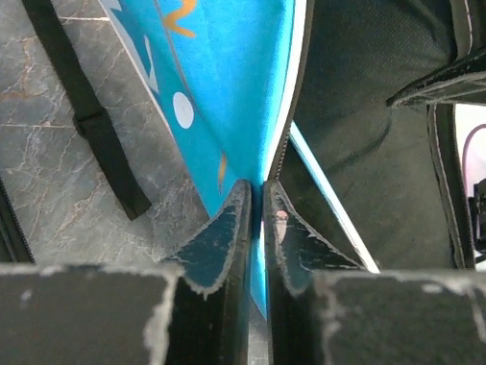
Question: Relative to the black strap at pixel <93, 122>, is a leftward gripper move in the camera view a move toward or away from it?
[A] away from [B] toward
Answer: B

Question: Which side edge of the image, left or right, would the black strap at pixel <93, 122> reach first if pushed sideways along the shortest route out?
[A] right [B] left
Answer: B

